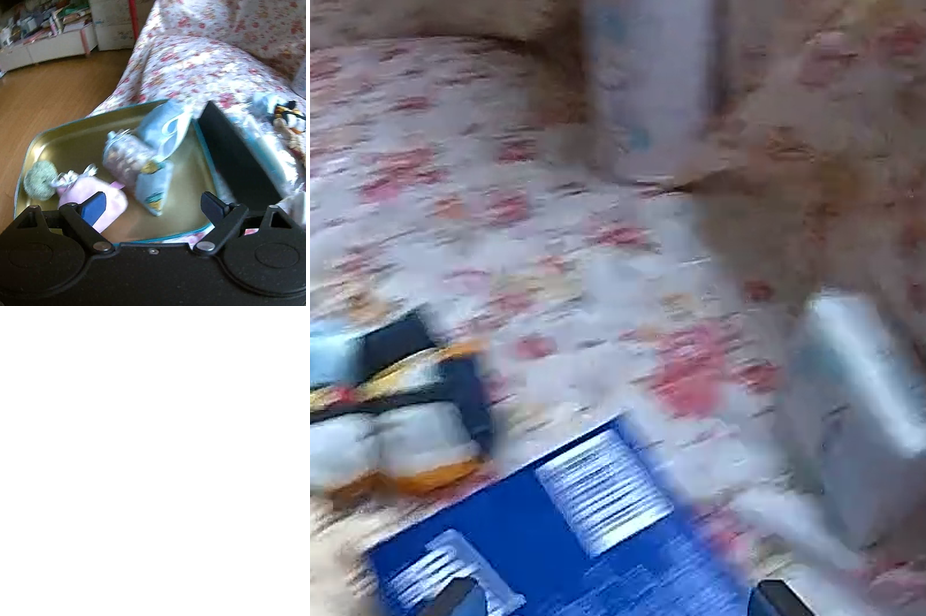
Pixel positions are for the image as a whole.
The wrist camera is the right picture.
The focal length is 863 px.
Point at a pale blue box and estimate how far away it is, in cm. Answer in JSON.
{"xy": [868, 411], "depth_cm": 26.4}
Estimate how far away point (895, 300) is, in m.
0.28
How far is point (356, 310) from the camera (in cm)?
40.3
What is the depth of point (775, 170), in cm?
36.3
